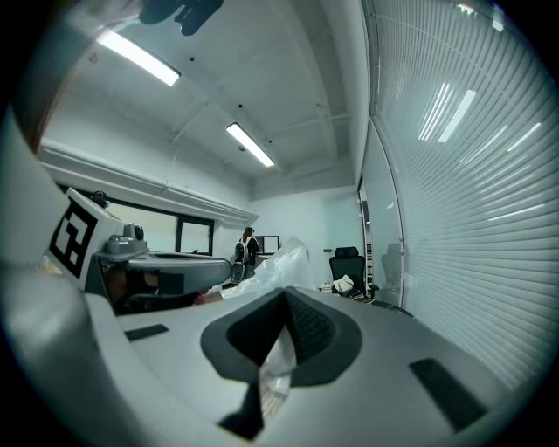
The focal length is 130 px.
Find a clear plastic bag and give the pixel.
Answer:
(282, 261)

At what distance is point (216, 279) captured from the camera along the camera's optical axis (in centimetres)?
12.1

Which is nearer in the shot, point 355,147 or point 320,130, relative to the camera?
point 355,147

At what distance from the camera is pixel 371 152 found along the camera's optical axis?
50.05 inches

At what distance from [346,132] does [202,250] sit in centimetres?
446.8

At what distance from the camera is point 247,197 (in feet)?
13.337

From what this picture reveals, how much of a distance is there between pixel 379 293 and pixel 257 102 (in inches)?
135.95

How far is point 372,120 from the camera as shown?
94.7 centimetres

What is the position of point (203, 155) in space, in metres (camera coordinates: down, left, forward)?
(-1.601, 1.923, 2.724)

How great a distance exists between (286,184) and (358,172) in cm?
200.7

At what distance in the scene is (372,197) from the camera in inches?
61.23

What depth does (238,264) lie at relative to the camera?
104.80 inches

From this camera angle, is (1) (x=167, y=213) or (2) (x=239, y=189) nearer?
(1) (x=167, y=213)

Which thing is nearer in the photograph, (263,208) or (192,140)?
(192,140)

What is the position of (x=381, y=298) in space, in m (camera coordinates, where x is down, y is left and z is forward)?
(0.873, -1.117, 1.165)

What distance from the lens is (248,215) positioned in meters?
3.734

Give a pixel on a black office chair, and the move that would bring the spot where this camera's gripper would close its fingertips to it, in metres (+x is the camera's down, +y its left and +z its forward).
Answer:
[347,259], offset (0.522, -0.972, 1.718)

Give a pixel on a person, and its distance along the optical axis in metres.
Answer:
(248, 244), 2.836 metres

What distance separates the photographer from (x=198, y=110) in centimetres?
162.5

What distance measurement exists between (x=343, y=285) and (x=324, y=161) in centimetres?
308.1
